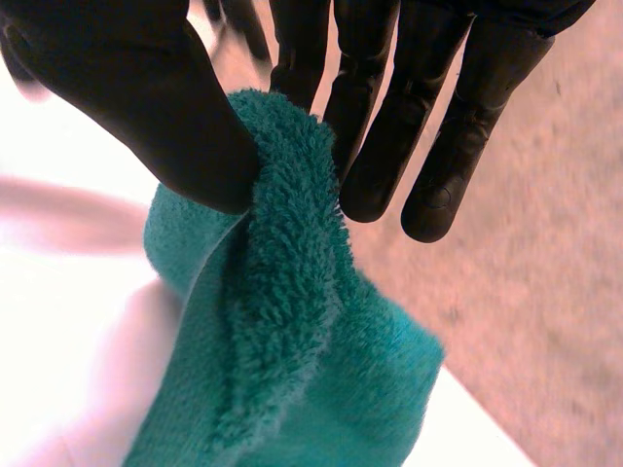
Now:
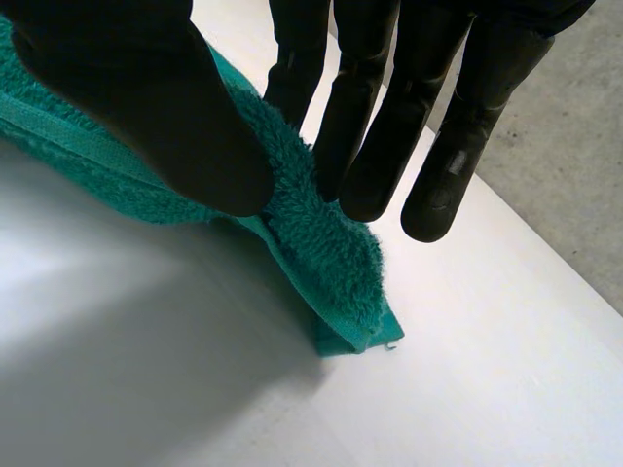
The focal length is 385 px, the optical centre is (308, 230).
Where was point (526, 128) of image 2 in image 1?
[466, 309]
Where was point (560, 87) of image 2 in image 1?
[491, 277]
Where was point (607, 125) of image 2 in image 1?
[534, 315]
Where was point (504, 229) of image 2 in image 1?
[449, 410]
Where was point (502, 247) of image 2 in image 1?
[445, 435]
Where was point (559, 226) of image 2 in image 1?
[503, 405]
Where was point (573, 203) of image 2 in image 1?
[514, 384]
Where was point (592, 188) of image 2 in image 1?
[528, 371]
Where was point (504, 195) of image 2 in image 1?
[452, 368]
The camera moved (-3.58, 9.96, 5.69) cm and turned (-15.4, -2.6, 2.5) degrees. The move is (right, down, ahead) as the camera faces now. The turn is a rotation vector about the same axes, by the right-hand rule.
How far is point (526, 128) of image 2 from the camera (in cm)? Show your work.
Match in image 1: (466, 309)
Lens distortion: small
With the camera's turn undone = (466, 309) rotated by (15.4, 2.6, -2.5) degrees = (485, 198)
Parallax in y = 198 − 128 = 70 px
Pixels from centre = 198 − 230 = -32 px
Depth = (focal length × move down − pixels from centre × move ahead) / parallax = (385 × 9.96 − (-32) × 5.69) / 70 = (3834.6 − (-182.08)) / 70 = 4016.68 / 70 = 57.4 cm
